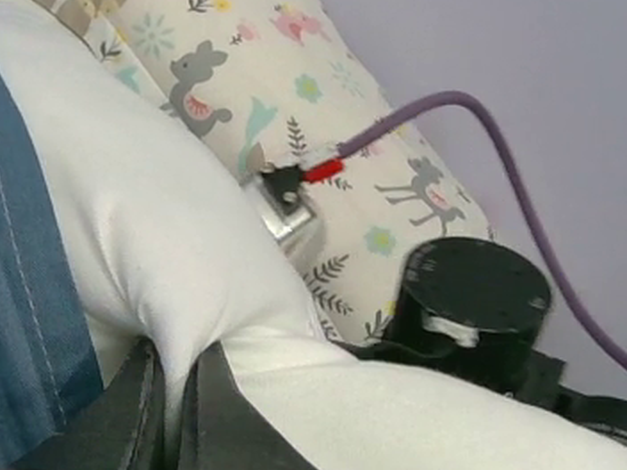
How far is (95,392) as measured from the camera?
0.121 m

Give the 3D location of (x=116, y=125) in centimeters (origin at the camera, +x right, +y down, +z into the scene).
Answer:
(-4.2, -2.3, 14.5)

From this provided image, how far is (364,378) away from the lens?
0.149 metres

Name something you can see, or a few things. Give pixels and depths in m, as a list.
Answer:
- pillow [164,232]: 0.129 m
- pillowcase hem [4,241]: 0.125 m

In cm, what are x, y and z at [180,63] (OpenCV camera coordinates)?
(-11.2, -14.5, 58.8)

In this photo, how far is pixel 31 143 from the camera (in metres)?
0.136

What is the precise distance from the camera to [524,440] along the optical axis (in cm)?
15.5

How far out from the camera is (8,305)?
12.1cm

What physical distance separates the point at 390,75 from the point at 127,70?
302 mm

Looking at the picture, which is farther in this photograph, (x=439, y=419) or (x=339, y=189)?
(x=339, y=189)

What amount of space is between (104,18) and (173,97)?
0.098 metres

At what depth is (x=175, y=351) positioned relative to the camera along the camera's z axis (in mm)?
119

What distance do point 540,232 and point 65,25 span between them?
484 millimetres

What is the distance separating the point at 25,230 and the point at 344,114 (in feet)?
1.698

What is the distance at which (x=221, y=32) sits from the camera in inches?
23.56

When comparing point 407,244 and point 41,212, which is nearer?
point 41,212

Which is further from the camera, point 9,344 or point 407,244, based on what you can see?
point 407,244

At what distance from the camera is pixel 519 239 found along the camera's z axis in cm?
72.5
